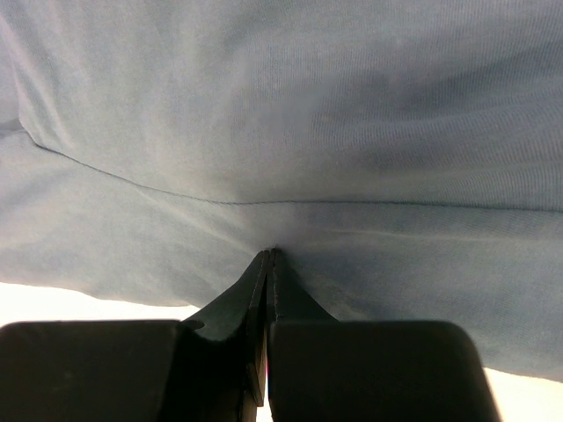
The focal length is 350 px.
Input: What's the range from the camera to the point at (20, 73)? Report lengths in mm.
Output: 150 millimeters or so.
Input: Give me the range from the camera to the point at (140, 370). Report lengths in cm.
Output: About 3.1 centimeters from the camera.
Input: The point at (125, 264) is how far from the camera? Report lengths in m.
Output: The point at (125, 264) sits about 0.188 meters away.
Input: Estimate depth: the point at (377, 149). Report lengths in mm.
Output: The depth is 110 millimeters.
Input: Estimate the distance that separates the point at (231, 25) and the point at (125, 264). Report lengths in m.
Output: Close to 0.137 meters.
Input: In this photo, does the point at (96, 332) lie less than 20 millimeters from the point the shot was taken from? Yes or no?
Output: no
